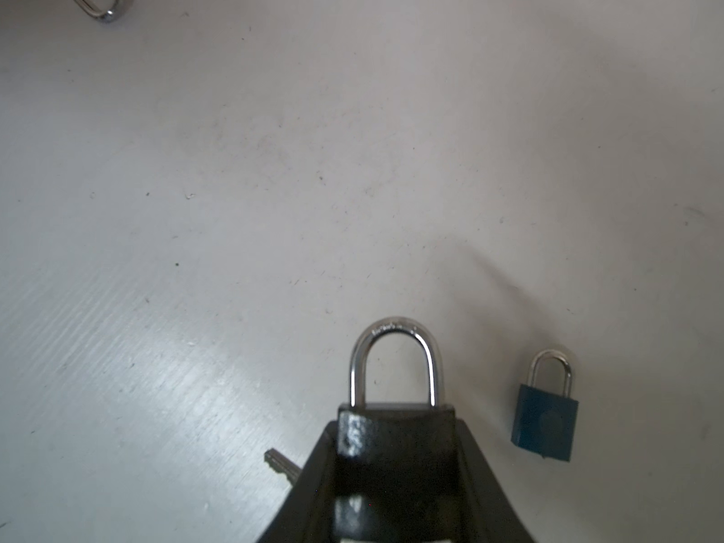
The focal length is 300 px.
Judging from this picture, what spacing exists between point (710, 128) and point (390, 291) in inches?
7.56

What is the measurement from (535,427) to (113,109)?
0.269 meters

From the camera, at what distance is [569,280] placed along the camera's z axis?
0.140m

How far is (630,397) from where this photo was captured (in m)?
0.129

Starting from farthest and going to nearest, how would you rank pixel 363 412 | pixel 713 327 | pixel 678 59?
1. pixel 678 59
2. pixel 713 327
3. pixel 363 412

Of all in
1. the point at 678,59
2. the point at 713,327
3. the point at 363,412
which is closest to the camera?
the point at 363,412

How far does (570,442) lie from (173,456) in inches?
7.06

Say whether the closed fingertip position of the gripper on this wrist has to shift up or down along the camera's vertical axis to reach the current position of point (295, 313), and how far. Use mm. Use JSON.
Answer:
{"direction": "up", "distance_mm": 29}

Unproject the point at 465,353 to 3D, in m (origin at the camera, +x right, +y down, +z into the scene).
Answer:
(0.051, 0.037, 0.143)

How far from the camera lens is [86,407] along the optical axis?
0.538ft

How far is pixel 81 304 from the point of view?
173 millimetres

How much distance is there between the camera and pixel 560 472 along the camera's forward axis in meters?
0.130

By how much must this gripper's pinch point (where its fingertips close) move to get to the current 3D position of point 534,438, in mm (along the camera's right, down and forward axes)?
(65, 20, 30)

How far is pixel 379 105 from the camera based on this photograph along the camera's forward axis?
16.7 centimetres

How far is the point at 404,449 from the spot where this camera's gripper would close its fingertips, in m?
0.019

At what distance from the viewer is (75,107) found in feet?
0.627

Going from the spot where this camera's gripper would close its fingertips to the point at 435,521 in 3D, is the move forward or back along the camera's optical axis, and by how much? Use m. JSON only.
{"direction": "back", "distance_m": 0.022}

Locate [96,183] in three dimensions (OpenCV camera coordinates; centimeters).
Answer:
(-14.2, -4.5, 18.2)

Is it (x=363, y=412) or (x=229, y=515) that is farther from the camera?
(x=229, y=515)

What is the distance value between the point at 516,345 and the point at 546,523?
72mm

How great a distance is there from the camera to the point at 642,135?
0.478 feet

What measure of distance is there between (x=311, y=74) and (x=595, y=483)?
0.241 metres

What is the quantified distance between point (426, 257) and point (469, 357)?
1.96 inches

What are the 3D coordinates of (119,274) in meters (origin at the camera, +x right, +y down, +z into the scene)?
(-0.123, 0.001, 0.172)

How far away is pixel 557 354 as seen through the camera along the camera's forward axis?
0.440 feet

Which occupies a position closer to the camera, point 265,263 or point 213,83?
point 265,263

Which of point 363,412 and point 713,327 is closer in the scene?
point 363,412
